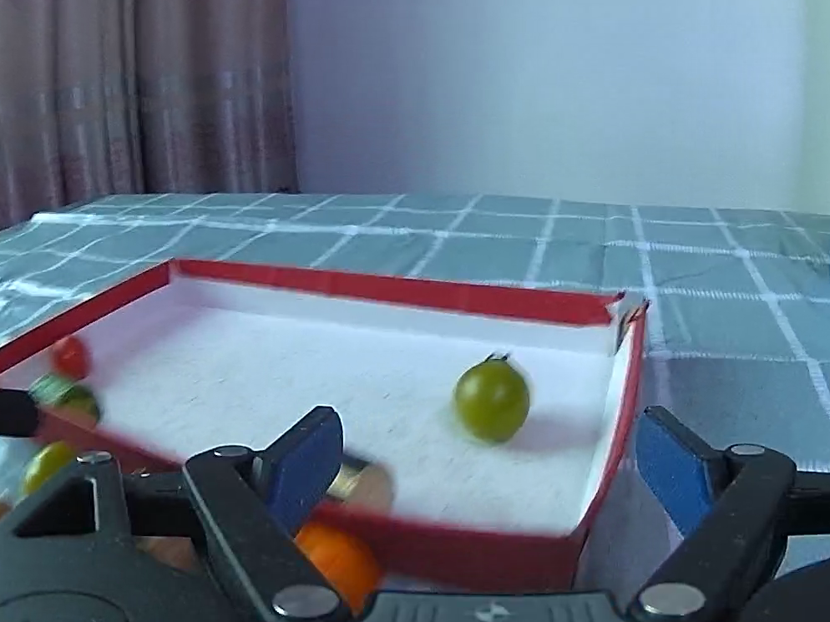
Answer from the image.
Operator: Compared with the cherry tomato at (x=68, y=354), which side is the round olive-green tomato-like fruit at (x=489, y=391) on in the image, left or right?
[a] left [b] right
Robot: b
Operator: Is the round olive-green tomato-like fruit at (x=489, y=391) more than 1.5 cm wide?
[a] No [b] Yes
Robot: b
